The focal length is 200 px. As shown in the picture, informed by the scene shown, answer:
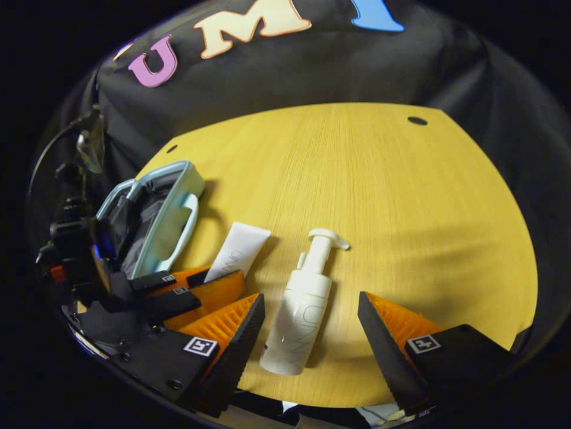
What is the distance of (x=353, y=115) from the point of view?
17.18 inches

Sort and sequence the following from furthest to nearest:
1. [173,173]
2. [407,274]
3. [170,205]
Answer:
[173,173] > [170,205] > [407,274]

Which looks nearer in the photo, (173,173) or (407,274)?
(407,274)

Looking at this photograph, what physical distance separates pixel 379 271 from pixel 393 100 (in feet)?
2.062

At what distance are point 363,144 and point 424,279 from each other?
30.5cm

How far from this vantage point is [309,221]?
0.265m

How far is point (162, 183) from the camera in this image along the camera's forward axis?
38.5 centimetres

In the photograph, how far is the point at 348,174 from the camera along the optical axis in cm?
30.1

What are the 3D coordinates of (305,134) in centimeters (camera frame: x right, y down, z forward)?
(4.3, -22.0, 42.3)

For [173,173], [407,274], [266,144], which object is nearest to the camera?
[407,274]

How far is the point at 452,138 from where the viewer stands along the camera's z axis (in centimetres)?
28.8

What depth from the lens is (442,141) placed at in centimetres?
29.1

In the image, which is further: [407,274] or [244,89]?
[244,89]

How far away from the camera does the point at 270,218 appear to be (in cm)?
29.0

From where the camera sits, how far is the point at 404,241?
0.664ft

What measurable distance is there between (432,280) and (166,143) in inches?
45.30

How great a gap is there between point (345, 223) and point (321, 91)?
546 millimetres

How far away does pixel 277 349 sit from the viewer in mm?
137

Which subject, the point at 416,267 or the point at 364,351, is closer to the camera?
the point at 364,351

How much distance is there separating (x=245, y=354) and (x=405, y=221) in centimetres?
24.5

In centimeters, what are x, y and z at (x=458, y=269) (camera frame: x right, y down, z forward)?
(21.0, 7.7, 15.2)

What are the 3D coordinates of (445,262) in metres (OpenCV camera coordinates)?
(0.193, 0.067, 0.166)

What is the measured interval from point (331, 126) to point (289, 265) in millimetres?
389
